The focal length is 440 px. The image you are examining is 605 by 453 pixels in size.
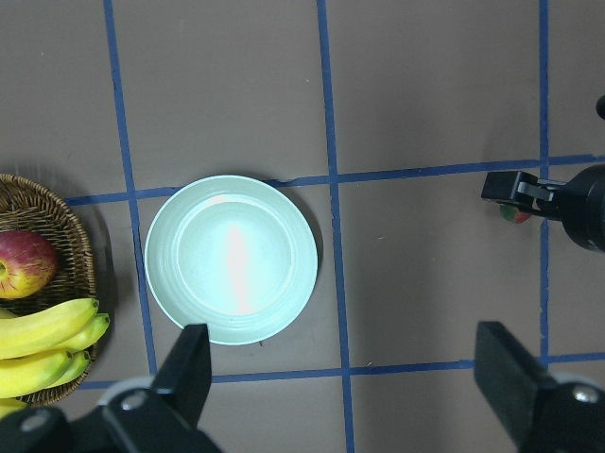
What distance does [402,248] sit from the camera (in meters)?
0.518

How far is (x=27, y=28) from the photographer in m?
0.498

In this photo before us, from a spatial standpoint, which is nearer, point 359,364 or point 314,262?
point 314,262

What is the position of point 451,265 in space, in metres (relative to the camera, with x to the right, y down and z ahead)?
(0.165, 0.048, 0.518)

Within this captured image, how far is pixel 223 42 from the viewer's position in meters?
0.492

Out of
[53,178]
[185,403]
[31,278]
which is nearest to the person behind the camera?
[185,403]

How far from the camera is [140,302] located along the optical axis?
537 mm

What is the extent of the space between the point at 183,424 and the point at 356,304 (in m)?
0.453

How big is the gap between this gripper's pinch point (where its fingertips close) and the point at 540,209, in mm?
301

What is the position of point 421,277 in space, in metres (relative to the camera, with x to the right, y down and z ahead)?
(0.131, 0.062, 0.522)

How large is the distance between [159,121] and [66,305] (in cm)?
22.2

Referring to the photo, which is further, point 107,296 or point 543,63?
point 107,296

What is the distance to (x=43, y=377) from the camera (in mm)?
453

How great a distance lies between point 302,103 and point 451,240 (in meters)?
0.232

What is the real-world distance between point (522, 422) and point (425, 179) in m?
0.415

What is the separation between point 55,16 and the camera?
1.624ft

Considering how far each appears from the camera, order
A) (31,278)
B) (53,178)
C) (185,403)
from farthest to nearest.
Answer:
(53,178) > (31,278) > (185,403)

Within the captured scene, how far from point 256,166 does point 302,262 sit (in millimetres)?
123

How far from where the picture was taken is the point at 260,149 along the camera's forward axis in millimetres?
507

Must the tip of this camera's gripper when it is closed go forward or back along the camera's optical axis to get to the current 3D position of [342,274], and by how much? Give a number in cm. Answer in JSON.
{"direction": "forward", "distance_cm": 36.5}

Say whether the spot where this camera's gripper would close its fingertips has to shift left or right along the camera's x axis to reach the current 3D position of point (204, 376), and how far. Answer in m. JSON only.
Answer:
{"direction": "left", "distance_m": 0.045}

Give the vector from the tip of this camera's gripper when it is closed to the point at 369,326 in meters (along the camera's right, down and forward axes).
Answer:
(0.059, 0.083, 0.373)

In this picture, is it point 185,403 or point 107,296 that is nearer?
point 185,403

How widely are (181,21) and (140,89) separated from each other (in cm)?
8.8

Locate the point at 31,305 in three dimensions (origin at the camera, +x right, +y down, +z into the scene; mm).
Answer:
(-336, 97, 532)

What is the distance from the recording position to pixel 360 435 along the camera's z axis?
21.72 inches

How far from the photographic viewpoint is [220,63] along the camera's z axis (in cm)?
49.6
